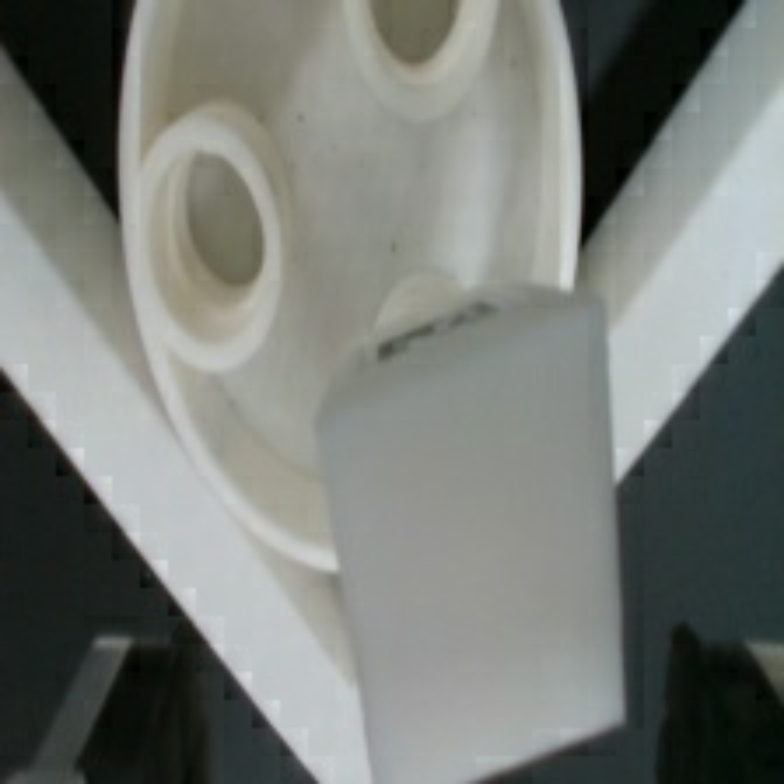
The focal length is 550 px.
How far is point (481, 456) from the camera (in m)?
0.069
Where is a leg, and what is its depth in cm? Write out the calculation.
Location: (474, 526)
Edges: (336, 544), (612, 528)
Size in the image = sqrt((612 - 336)^2 + (544 - 528)^2) = 276 px
Actual size ≈ 3.6 cm
Depth = focal length * actual size / size in the image = 550 * 3.6 / 276 = 7.2 cm
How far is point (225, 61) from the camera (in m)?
0.135
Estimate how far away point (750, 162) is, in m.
0.126
